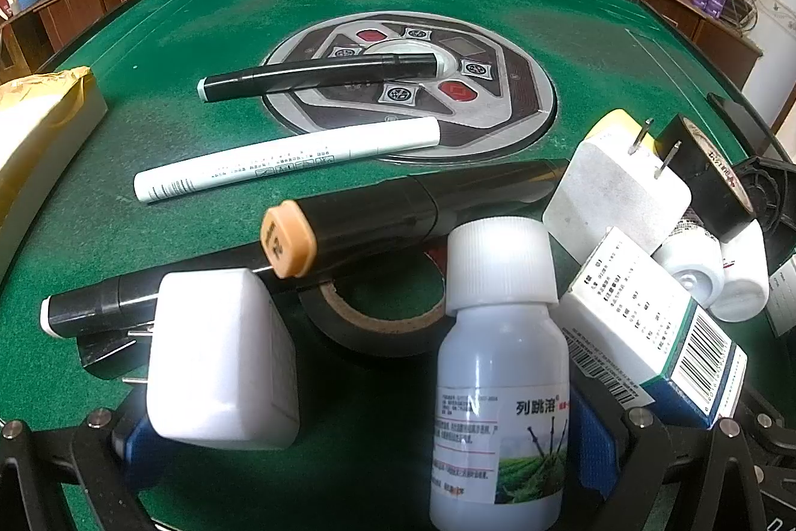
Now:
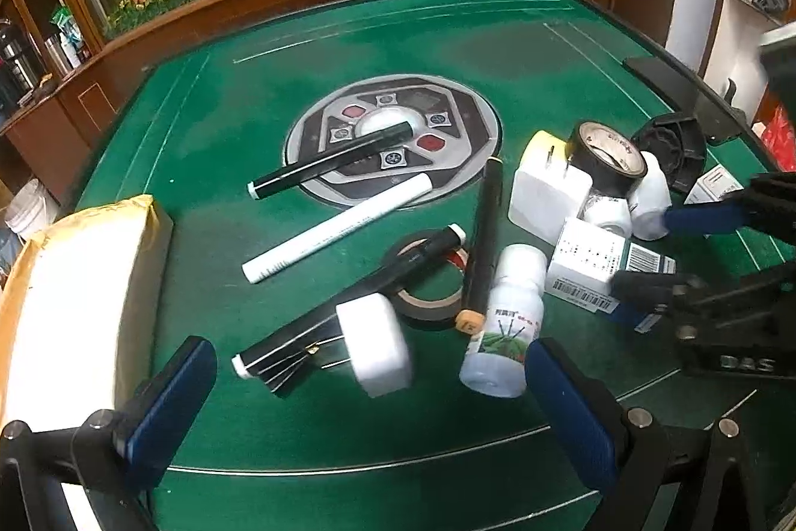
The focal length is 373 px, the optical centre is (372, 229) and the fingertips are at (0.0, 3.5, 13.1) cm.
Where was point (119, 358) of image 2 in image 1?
out of view
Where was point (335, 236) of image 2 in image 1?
[271, 166]
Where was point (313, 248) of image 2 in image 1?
[234, 174]
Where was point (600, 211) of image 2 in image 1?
[688, 246]
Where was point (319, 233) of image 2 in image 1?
[247, 155]
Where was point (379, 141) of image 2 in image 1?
[386, 66]
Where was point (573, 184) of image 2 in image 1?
[666, 192]
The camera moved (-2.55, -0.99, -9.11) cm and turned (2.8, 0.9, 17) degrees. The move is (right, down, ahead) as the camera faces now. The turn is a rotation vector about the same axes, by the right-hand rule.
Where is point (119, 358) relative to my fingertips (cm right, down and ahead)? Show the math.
Same point in image 1: out of view, so can't triangulate
Depth by eye ~ 17.6 cm
Right of the camera ~ -15.2 cm
Down from the camera ~ 7.7 cm
Offset = (right, down, depth) - fingertips = (-15.2, 7.7, 17.6) - (0.0, 3.5, 13.1) = (-15.2, 4.2, 4.5) cm
Between the fingers? no
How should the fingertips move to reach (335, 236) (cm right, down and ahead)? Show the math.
Same point in image 1: (271, 166)
Lens distortion: small
Without the rotation = (271, 166) rotated by (-2.8, -0.9, -17) degrees = (254, 217)
Shift in x = 254 - 335 = -81 px
Pixels from centre = 254 - 372 = -118 px
Depth = (focal length * move right - pixels from centre * move ahead) / shift = (373 * (-2.55) - (-118) * (-9.11)) / (-81) = (-951.15 - 1074.98) / (-81) = -2026.13 / (-81) = 25.0 cm
Right of the camera = (x - centre x) * depth / focal length = (335 - 372) * 25.0 / 373 = -2.5 cm
Down from the camera = (y - centre y) * depth / focal length = (236 - 229) * 25.0 / 373 = 0.5 cm
Offset = (right, down, depth) - fingertips = (-2.5, 0.5, 25.0) - (0.0, 3.5, 13.1) = (-2.5, -3.0, 11.9) cm
Between the fingers? no
